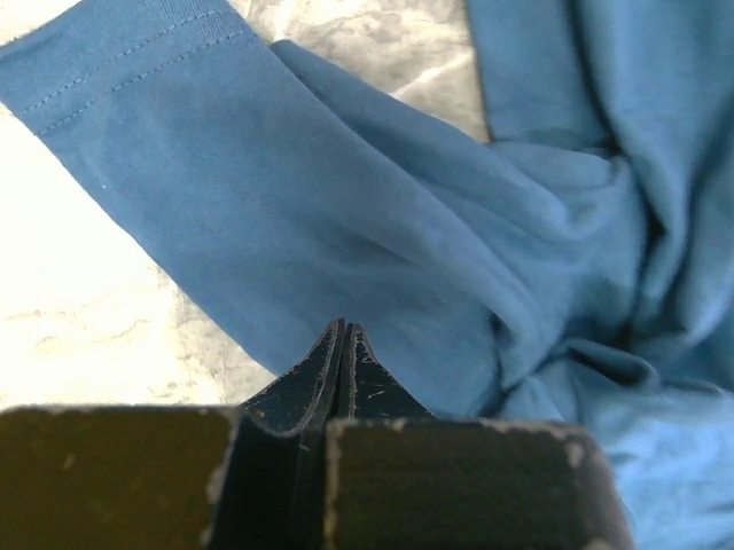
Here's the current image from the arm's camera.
Query: How far apart are the spot at column 474, row 159 and the spot at column 446, row 212 in real space, point to point (inches)? Number only.
Result: 0.7
Query: The spot at column 651, row 180 is how far from the spot at column 240, row 353 (inches)? Number only.
Result: 6.1
Query: what is distance of the spot at column 512, row 257 to the camera
In inches, please. Number only.
Result: 6.2
Query: How far from the camera would you say the spot at column 474, row 159 is (inches)? Number only.
Result: 5.5
Query: Is it the spot at column 446, row 212 or the spot at column 240, row 353 that's farther from the camera?
Result: spot at column 240, row 353
